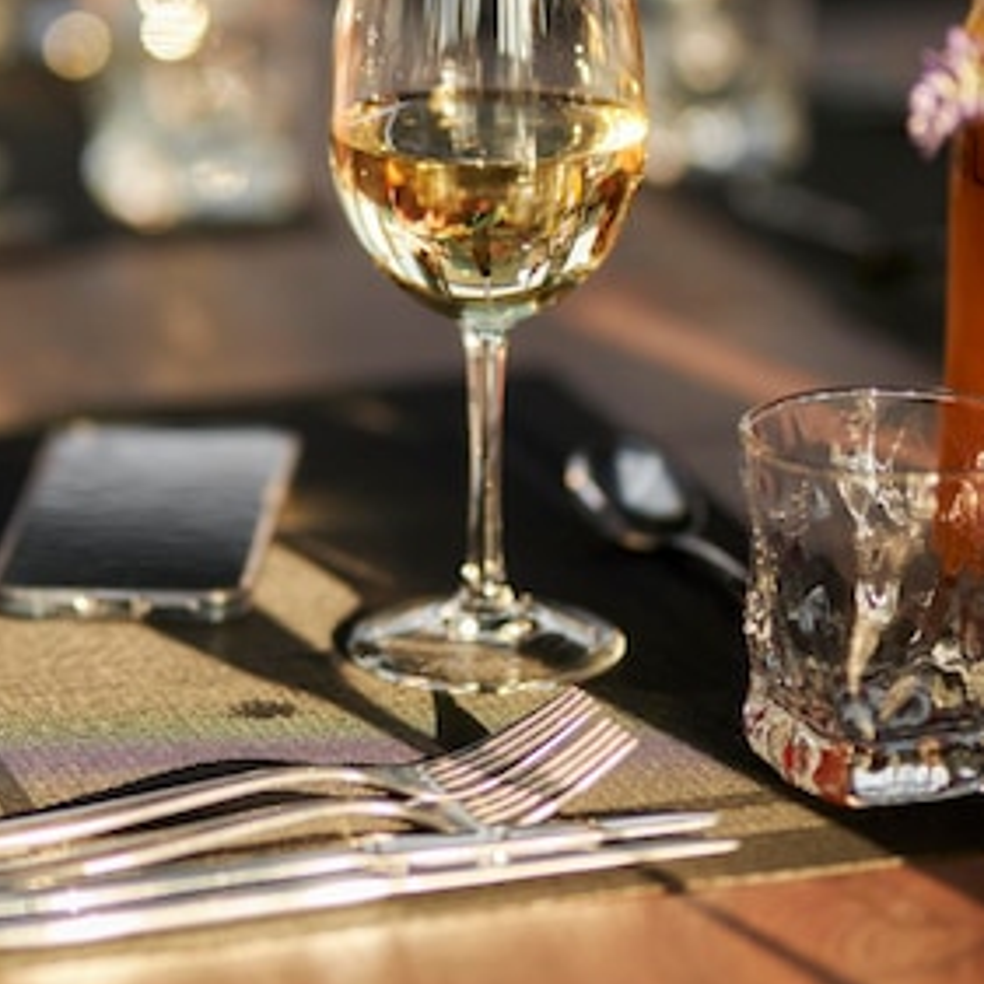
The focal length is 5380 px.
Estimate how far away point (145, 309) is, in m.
1.77
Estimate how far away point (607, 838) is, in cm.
128.5
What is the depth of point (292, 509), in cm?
152.8
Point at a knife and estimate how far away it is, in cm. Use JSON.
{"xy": [292, 887], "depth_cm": 125.9}
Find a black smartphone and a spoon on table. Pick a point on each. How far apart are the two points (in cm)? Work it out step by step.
Black smartphone: pixel (141, 520), depth ≈ 149.9 cm
Spoon on table: pixel (646, 502), depth ≈ 149.9 cm
Gap across the image ≈ 14.1 cm
Depth gap = 149.9 - 149.9 = 0.0 cm
Total distance = sqrt(gap across the image^2 + depth gap^2) = sqrt(14.1^2 + 0.0^2) = 14.1 cm
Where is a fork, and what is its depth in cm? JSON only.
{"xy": [274, 782], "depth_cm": 129.3}
